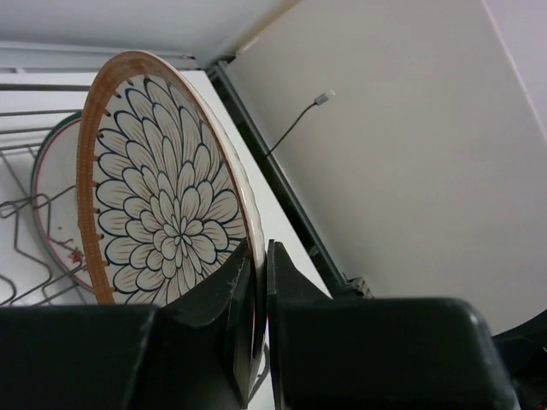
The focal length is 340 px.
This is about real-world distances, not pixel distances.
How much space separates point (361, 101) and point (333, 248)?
0.44 metres

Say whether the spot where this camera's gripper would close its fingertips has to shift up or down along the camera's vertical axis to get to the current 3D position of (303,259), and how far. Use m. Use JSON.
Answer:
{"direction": "down", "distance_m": 0.113}

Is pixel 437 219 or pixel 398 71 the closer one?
pixel 398 71

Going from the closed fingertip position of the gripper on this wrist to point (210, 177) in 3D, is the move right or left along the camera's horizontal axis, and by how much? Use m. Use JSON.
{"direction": "left", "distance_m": 0.026}

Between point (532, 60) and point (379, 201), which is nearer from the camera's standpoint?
point (532, 60)

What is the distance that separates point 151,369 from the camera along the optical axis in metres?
0.03

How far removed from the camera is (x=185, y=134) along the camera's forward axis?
0.566ft

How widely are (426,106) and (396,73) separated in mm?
111

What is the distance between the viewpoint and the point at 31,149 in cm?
40.6

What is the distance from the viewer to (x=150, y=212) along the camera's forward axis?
0.21 metres

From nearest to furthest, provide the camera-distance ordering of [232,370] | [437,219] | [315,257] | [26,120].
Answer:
[232,370], [26,120], [437,219], [315,257]

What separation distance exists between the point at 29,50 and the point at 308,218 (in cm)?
76.8

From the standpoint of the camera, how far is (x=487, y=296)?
90.2 cm

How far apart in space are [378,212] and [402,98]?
1.020 feet

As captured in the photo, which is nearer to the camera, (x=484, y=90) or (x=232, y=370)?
(x=232, y=370)

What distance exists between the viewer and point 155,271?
205 millimetres

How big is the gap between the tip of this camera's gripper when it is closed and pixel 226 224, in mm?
26

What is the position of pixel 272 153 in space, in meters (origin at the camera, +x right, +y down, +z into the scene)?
(-0.014, -0.156, 1.015)

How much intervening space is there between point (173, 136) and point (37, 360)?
162mm

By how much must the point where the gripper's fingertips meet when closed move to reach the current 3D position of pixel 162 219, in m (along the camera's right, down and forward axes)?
(-0.061, -0.009, 0.050)

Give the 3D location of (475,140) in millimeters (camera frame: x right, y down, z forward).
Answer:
(475, -154, 793)

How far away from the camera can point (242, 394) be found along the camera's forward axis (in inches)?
3.25

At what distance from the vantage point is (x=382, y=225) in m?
0.96

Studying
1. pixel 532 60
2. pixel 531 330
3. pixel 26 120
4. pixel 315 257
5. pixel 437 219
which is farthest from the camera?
pixel 315 257

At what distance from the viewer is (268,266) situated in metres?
0.11

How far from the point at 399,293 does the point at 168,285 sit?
37.06 inches

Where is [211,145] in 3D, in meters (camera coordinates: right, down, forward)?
(-0.031, -0.028, 0.161)
